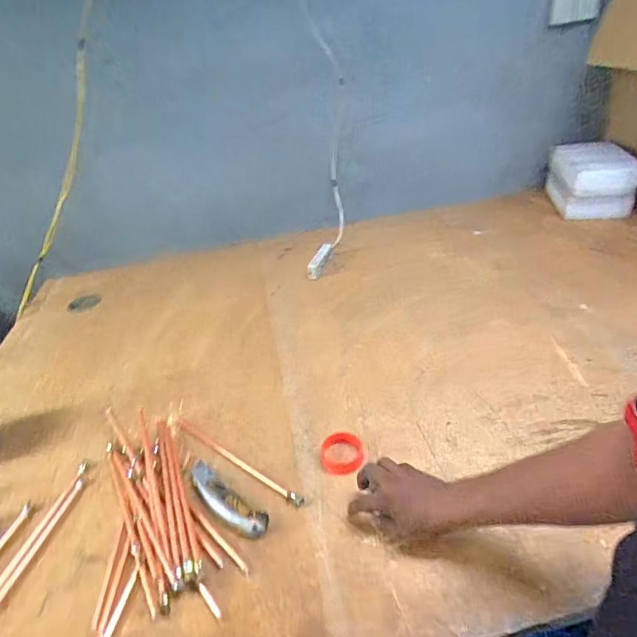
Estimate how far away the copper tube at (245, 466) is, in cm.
71.4
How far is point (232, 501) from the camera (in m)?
0.638
